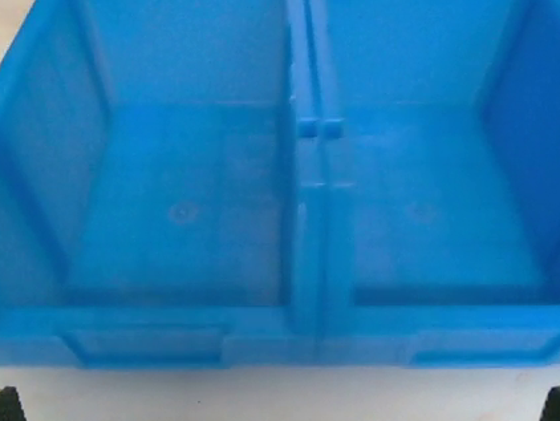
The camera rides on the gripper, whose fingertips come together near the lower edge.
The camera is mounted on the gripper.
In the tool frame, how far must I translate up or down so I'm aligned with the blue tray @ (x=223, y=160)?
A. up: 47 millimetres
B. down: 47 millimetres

B. down: 47 millimetres

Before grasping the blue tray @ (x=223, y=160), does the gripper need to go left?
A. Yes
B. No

A. Yes

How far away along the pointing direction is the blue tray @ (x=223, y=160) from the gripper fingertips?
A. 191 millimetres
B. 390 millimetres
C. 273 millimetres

C. 273 millimetres

